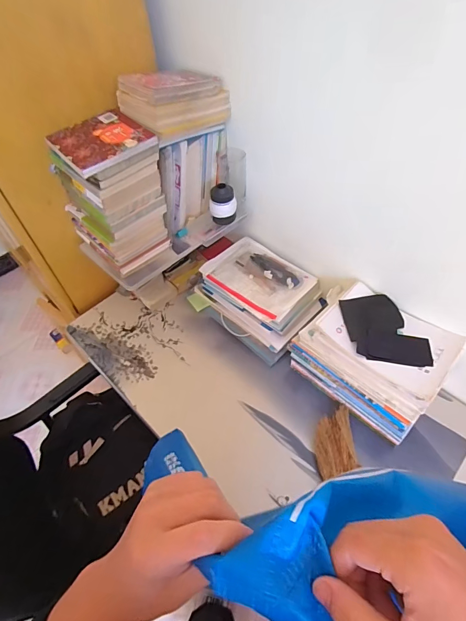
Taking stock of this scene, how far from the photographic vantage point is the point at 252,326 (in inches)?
36.97

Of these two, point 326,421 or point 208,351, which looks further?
point 208,351

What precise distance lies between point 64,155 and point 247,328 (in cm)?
56.9

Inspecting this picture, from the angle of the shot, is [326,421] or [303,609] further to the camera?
[326,421]

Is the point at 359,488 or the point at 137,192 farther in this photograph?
the point at 137,192

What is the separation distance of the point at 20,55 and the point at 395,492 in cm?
91.1

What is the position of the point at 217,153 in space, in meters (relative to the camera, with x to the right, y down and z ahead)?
(-0.041, -0.400, 0.903)

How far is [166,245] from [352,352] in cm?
50.9

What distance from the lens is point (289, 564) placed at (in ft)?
0.734

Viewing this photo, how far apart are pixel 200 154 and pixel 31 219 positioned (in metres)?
0.449

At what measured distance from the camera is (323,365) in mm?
801

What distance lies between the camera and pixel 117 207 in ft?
2.450

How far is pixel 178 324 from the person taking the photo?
3.323 ft

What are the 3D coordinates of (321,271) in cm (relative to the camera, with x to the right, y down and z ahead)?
(24.3, -10.8, 97.9)

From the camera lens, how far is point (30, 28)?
657 mm

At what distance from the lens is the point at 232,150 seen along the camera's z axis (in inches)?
35.70

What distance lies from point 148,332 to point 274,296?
0.369 m

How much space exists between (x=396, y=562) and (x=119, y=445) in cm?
99.9

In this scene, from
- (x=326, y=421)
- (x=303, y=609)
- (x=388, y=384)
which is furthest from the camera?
(x=326, y=421)

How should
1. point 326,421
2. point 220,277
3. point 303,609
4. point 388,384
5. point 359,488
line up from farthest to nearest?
point 220,277
point 326,421
point 388,384
point 359,488
point 303,609

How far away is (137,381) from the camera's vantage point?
91.3cm

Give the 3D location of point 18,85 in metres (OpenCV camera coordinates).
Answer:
(-0.419, -0.439, 0.693)

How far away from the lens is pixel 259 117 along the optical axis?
860 millimetres
